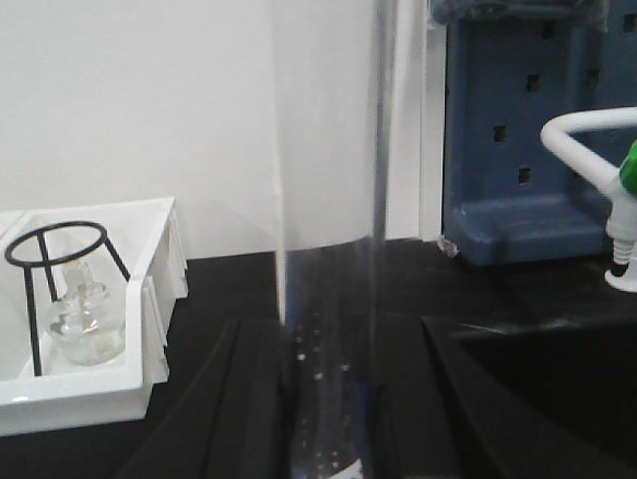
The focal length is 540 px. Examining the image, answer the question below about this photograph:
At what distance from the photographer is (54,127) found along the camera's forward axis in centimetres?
60.8

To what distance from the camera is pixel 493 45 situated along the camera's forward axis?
1.878 ft

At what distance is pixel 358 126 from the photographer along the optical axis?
0.09 meters

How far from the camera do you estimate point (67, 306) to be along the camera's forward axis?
0.49 metres

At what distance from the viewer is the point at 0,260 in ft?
1.65

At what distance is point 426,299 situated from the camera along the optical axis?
580mm

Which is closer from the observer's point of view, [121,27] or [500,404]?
[500,404]

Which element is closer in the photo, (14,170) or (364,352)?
(364,352)

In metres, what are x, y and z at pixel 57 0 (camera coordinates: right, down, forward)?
(-0.266, -0.244, 0.550)

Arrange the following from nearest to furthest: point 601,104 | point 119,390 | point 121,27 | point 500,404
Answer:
point 500,404 < point 119,390 < point 121,27 < point 601,104

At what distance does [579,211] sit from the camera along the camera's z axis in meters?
0.63

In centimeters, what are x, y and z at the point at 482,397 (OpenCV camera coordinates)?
(2.4, 2.3, 8.0)

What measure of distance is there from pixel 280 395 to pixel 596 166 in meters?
0.37

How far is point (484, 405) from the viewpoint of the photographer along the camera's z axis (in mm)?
78

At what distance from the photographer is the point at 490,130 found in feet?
2.02

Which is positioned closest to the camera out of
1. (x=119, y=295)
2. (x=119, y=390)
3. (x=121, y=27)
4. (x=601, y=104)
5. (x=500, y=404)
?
(x=500, y=404)

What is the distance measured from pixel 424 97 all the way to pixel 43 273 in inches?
16.96

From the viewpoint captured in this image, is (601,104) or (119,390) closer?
(119,390)

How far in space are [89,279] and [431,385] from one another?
471 mm

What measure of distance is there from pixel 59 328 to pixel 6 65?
29.7cm

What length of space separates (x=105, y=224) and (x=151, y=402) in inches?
8.34

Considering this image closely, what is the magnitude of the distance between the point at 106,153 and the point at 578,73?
0.54 m

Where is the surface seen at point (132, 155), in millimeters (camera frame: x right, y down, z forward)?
(-215, -97, 630)
